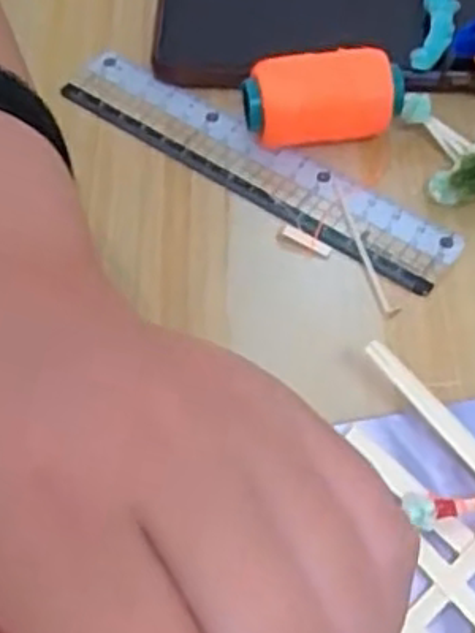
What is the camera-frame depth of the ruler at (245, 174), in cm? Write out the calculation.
Opposite edges: (80, 73), (445, 270)
Real size across the view ≈ 14.7 cm
Apparent size = √((445 - 80)² + (270 - 73)²) = 415 px
Focal length ≈ 910 px
Distance = focal length · real size / apparent size = 910 · 14.7 / 415 = 32.2 cm
